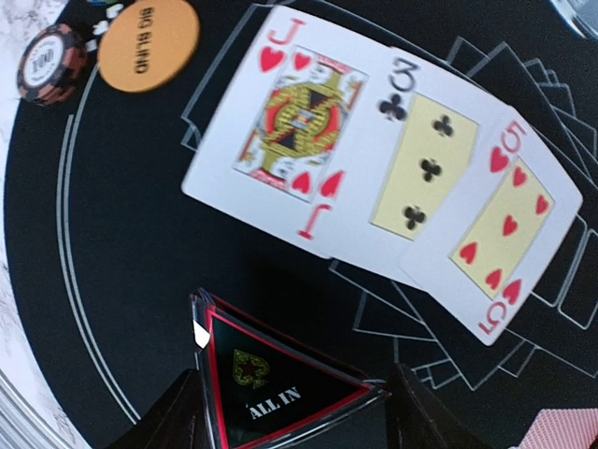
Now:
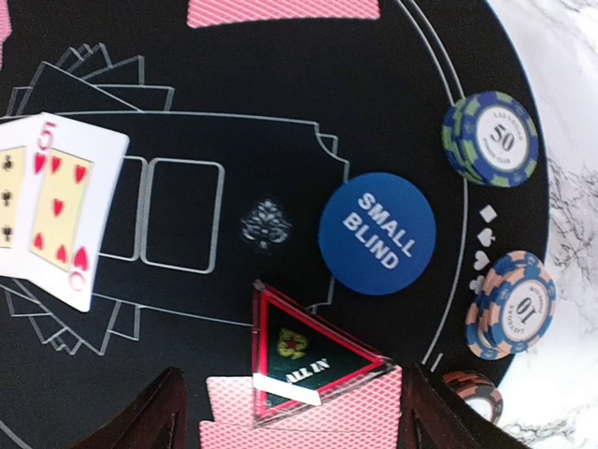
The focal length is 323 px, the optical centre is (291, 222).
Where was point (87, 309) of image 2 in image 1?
[491, 342]
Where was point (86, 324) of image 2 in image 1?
[478, 357]
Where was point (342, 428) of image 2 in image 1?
out of view
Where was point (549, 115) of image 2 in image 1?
out of view
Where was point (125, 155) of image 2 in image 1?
[577, 213]
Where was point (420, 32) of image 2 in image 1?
out of view
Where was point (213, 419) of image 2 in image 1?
[518, 444]
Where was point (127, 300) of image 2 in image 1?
[530, 340]
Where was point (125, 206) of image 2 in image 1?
[565, 258]
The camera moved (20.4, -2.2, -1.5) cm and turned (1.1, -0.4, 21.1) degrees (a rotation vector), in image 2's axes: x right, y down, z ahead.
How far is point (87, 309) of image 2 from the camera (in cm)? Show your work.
Match in image 1: (491, 342)
Lens distortion: too large to triangulate
Estimated depth ≈ 13.3 cm
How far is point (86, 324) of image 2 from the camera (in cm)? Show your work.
Match in image 1: (478, 357)
Lens distortion: too large to triangulate
Estimated depth ≈ 13.4 cm
